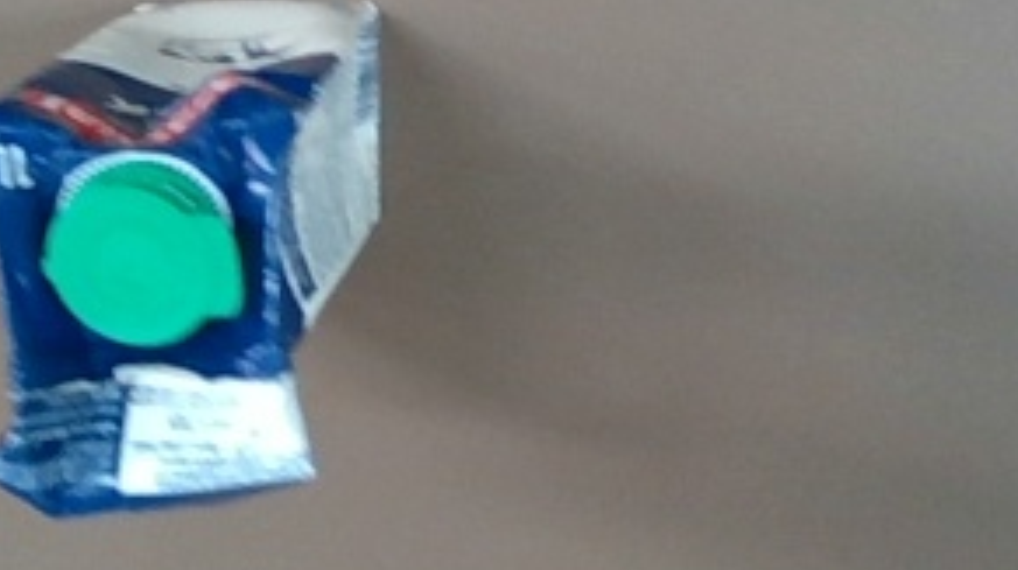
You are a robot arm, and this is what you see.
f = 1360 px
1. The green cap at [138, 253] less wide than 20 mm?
nope
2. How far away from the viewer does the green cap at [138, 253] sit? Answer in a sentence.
Seen from the camera, the green cap at [138, 253] lies at a depth of 0.237 m.
